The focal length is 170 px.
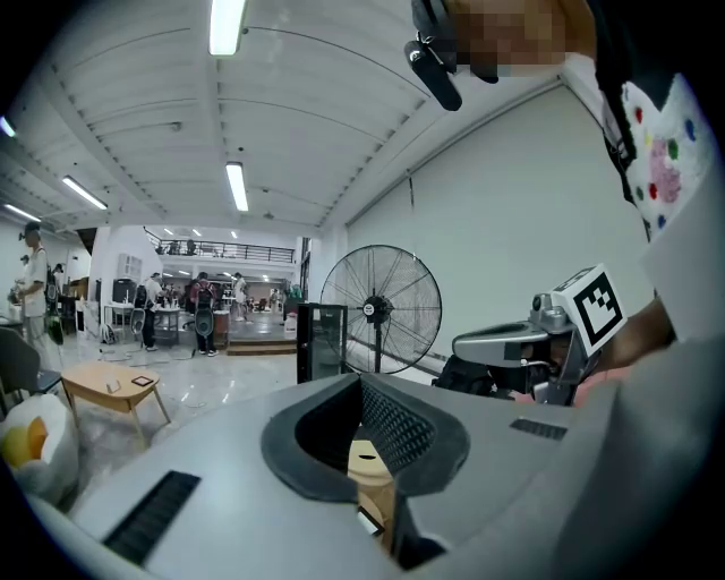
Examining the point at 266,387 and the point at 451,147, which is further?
the point at 266,387

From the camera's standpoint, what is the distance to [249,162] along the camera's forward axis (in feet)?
5.664

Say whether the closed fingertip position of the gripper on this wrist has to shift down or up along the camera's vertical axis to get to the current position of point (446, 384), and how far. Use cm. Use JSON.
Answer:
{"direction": "down", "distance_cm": 61.1}

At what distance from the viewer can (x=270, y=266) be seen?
5.113 meters

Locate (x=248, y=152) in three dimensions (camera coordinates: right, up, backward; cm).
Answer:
(-140.0, 171.3, -155.0)

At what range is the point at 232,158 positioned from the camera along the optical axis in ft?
5.148

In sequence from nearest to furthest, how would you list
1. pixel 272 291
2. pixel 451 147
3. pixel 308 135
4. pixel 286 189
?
pixel 451 147 → pixel 308 135 → pixel 286 189 → pixel 272 291

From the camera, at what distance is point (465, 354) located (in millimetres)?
155

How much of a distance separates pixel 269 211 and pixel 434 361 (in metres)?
3.783

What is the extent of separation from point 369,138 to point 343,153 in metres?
0.388

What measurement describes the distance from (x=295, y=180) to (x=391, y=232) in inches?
66.52

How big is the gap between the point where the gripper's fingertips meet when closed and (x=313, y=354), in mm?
1683

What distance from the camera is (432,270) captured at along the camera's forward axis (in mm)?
1544

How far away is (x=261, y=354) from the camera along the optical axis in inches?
111.85

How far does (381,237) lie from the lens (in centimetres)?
225.4

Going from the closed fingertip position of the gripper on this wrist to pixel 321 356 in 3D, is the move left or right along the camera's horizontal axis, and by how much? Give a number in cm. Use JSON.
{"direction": "left", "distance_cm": 41.8}

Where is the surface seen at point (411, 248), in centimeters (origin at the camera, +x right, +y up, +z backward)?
(53.8, 44.6, -177.1)

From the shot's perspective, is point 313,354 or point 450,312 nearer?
point 450,312

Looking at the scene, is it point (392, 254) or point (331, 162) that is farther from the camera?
point (331, 162)

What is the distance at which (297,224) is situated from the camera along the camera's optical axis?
3.702m

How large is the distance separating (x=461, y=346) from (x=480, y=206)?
143.8cm

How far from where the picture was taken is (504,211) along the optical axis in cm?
94.6

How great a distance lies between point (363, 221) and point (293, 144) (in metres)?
1.492

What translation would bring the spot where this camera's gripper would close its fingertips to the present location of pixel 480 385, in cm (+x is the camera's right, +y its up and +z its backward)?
(72.7, -53.8, -74.1)

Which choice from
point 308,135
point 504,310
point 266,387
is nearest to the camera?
point 504,310

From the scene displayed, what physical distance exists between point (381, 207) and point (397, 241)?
65.4 cm

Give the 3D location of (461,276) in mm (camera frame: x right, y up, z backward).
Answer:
(817, 108, -1284)
